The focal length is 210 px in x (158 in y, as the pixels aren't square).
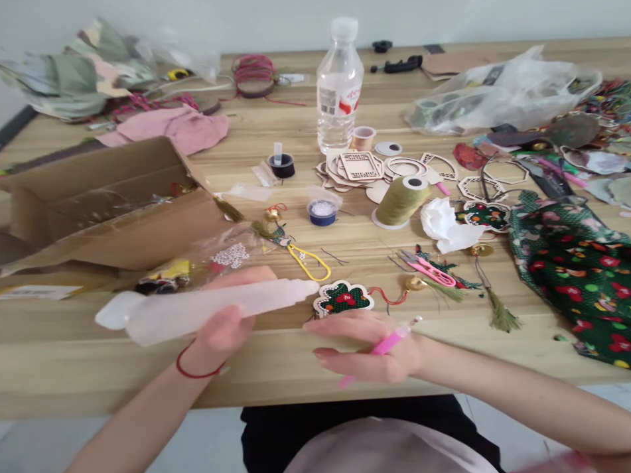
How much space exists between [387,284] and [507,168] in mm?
398

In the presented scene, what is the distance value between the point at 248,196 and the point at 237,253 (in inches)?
5.81

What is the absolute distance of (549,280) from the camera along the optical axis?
27.6 cm

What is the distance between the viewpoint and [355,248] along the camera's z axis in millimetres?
330

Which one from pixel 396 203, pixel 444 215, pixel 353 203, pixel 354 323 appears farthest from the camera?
pixel 353 203

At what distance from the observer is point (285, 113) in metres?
0.518

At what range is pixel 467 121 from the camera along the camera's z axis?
0.439 metres

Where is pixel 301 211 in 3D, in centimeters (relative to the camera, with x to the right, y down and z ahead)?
(-2.5, -5.8, 37.0)

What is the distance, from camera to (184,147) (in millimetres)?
437

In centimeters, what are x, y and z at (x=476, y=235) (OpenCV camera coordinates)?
(23.8, -0.2, 30.0)

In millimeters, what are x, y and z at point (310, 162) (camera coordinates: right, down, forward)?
(-9, -203, 432)

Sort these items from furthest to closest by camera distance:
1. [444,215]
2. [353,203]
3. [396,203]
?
1. [353,203]
2. [444,215]
3. [396,203]

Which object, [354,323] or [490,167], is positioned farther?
[490,167]

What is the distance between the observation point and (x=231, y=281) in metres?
0.176

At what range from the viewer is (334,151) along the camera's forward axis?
1.267ft

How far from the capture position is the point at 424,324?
26.8cm

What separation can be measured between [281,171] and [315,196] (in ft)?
0.494

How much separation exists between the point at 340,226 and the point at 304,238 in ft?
0.220

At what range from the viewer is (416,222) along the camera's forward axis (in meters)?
0.343

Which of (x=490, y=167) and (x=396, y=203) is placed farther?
(x=490, y=167)

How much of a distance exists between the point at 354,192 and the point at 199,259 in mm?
302

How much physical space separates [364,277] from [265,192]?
270 mm
